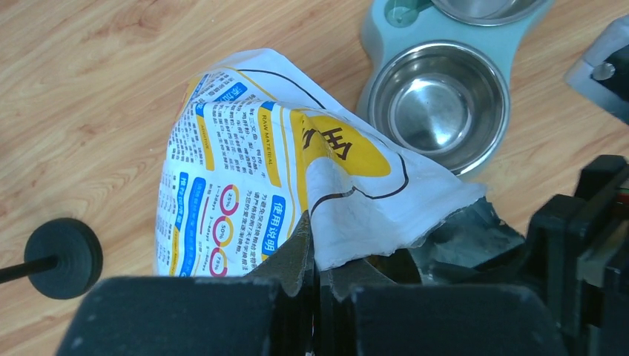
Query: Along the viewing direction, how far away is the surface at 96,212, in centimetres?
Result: 42.9 cm.
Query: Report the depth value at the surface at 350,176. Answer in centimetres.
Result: 13.9 cm.
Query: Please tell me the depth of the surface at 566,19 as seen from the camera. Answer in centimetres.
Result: 33.8 cm.
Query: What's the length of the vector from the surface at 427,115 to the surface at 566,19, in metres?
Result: 0.176 m.
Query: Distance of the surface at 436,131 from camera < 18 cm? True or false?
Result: False.
